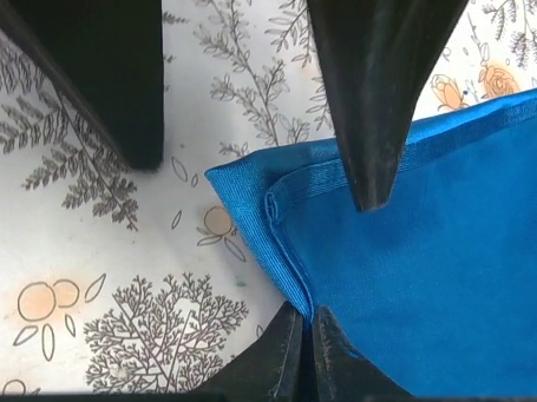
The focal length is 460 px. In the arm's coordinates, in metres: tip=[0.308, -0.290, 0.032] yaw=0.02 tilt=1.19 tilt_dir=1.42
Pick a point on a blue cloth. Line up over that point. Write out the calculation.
Blue cloth: at (511, 272)
Spot straight below the gripper: (293, 319)
Error right in the picture ≈ 0.101 m
Error up in the picture ≈ 0.027 m
Picture right, in the arm's axes = (cos(yaw), sin(yaw)) = (cos(0.02), sin(0.02)) = (1.000, 0.020)
Picture up, in the arm's axes = (-sin(yaw), cos(yaw)) = (-0.020, 1.000)
Move = error right × picture right + error up × picture up = 0.101 × (1.000, 0.020) + 0.027 × (-0.020, 1.000) = (0.100, 0.029) m
Goal = tip + move = (0.308, -0.290) + (0.100, 0.029) = (0.408, -0.261) m
Distance to move = √(0.100² + 0.029²) = 0.104 m
Lined up to begin with (within 0.02 m)? 0.104 ≥ 0.02, so no
